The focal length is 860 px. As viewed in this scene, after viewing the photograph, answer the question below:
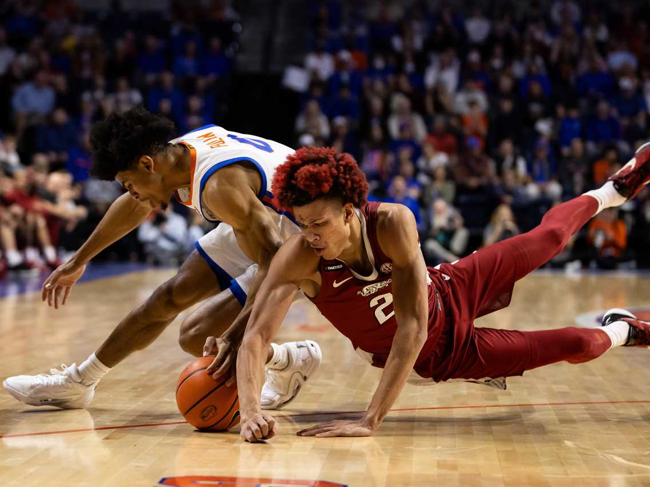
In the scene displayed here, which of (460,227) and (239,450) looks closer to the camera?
(239,450)

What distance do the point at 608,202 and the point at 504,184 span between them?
8.10 meters

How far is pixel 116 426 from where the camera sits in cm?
357

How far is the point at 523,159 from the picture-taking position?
520 inches

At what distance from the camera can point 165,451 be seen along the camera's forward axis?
123 inches

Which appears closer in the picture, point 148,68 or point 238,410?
point 238,410

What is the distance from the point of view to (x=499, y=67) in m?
15.0

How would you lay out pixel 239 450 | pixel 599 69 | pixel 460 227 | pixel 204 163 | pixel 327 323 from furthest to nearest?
pixel 599 69, pixel 460 227, pixel 327 323, pixel 204 163, pixel 239 450

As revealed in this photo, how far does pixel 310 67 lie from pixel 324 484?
13.2m

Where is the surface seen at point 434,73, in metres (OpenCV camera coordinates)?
(1.93, -3.00, 15.05)

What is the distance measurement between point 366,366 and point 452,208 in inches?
304

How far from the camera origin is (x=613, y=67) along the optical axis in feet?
49.3

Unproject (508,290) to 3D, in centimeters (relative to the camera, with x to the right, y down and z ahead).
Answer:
(86, 22, 398)

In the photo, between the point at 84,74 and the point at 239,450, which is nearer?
the point at 239,450

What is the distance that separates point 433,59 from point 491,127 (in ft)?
7.71

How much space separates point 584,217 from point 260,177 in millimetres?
1717

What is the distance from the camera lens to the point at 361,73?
1516cm

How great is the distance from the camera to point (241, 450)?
315 centimetres

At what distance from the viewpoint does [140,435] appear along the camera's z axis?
133 inches

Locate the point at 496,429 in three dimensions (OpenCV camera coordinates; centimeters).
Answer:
(71, 77, 355)

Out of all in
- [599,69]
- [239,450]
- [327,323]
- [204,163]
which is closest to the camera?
[239,450]

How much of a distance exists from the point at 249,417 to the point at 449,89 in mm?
12330

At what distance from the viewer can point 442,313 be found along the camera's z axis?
12.0 feet
